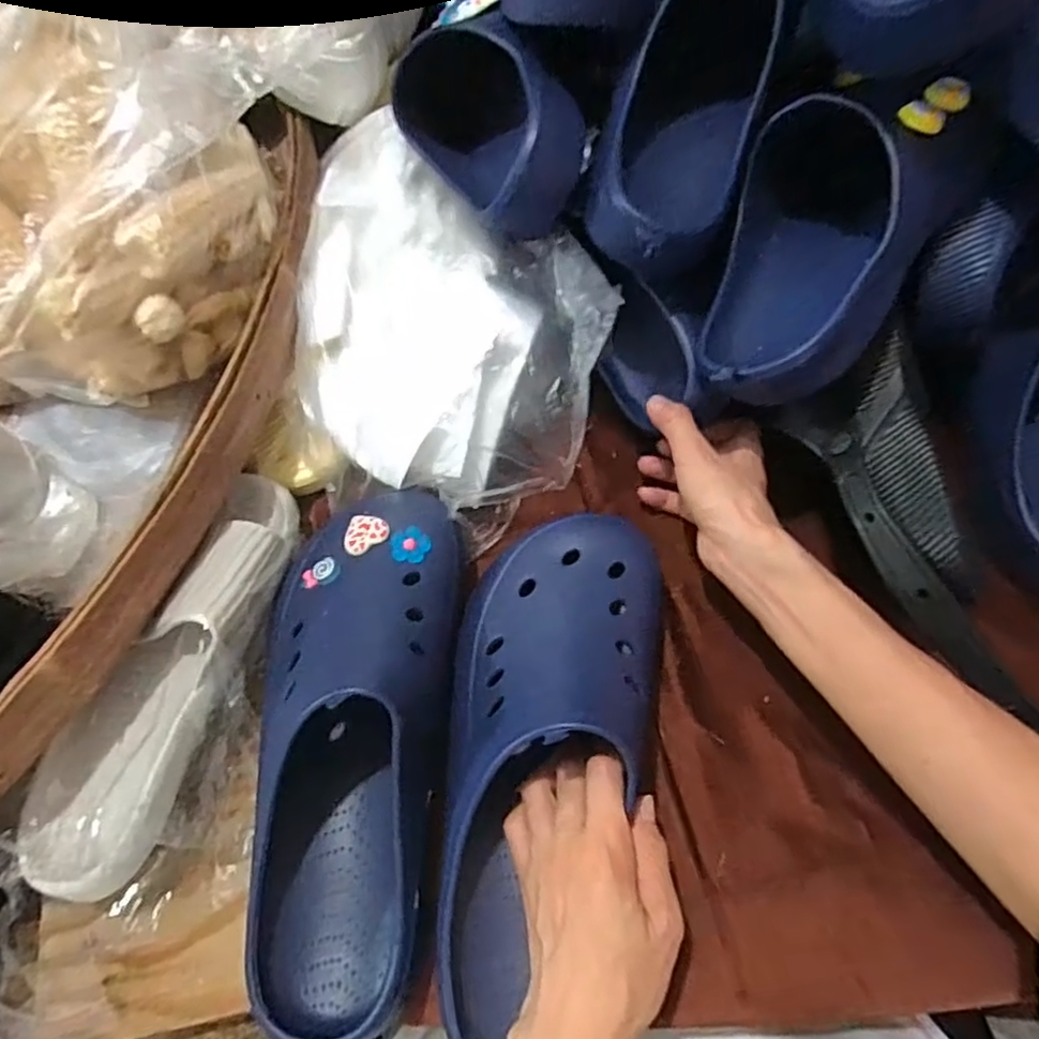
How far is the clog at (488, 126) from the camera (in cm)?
45.3
